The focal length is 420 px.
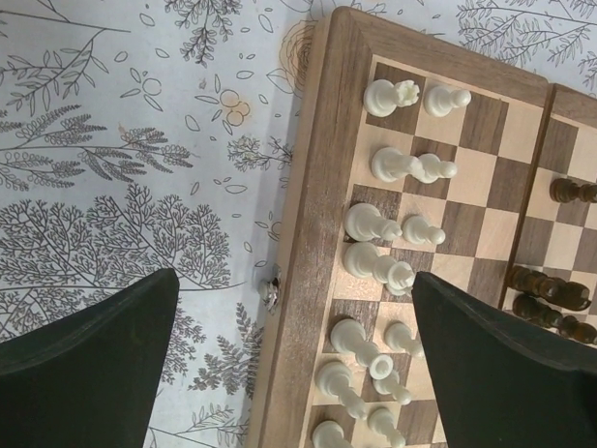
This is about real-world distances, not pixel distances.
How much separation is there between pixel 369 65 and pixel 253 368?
17.4 centimetres

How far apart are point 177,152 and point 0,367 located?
0.493ft

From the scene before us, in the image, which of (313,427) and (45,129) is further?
(313,427)

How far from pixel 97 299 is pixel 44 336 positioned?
12.5 cm

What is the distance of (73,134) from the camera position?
0.613ft

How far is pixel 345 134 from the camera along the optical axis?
0.206 m

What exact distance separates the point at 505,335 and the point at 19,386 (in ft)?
0.296

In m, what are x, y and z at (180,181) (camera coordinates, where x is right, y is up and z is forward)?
(-0.058, 0.021, 0.206)

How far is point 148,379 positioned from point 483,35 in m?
0.264

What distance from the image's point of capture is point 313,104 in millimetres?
204

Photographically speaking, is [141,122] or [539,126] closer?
[141,122]

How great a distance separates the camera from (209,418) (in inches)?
9.15

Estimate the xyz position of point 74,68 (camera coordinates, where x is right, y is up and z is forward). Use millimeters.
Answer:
(-98, 69, 183)

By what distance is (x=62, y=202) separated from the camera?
19.0cm

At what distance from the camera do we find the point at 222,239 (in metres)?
0.219

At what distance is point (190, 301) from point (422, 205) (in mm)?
135

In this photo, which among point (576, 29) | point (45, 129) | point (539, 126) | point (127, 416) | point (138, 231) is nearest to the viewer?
point (127, 416)

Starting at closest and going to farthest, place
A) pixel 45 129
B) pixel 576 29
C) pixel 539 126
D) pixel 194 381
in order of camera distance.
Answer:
pixel 45 129, pixel 194 381, pixel 539 126, pixel 576 29

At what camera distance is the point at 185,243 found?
0.696ft

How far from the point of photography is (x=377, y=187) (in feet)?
0.711

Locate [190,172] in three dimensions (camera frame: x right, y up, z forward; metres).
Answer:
(-0.054, 0.025, 0.207)

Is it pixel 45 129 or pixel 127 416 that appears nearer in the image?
pixel 127 416

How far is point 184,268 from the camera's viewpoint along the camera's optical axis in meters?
0.214
